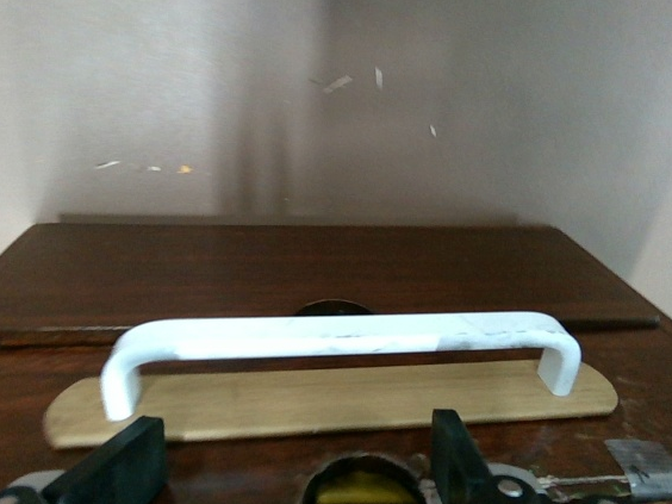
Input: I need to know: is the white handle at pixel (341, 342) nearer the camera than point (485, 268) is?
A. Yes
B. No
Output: A
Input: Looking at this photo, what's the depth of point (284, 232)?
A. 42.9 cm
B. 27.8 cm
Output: B
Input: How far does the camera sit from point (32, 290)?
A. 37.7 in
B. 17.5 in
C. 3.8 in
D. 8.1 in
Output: D
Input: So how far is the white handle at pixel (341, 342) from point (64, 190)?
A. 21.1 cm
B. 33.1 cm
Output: A
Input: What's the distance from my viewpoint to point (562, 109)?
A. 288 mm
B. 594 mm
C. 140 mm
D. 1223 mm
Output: A
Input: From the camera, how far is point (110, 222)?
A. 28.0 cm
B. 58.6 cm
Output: A
